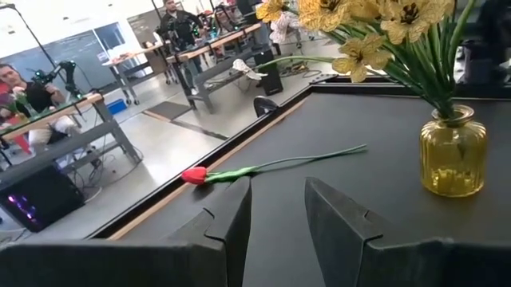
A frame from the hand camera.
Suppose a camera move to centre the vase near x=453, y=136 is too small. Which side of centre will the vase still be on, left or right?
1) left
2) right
2)
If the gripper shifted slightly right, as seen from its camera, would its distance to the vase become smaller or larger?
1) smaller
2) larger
1)
